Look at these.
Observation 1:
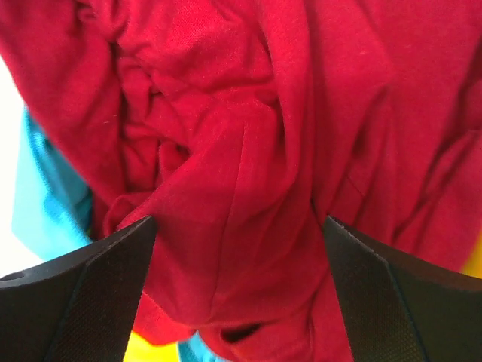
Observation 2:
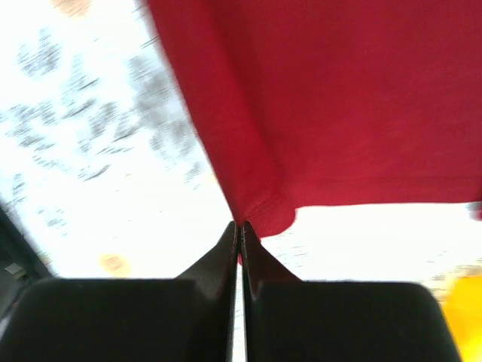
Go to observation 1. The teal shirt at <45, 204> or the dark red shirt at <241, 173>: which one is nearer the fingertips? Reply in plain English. Of the teal shirt at <45, 204> and the dark red shirt at <241, 173>, the one closer to the gripper's fingertips is the dark red shirt.
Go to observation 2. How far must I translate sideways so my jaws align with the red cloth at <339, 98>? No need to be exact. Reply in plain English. I need to move sideways to line up with the red cloth at <339, 98>, and the move is 6 cm right.
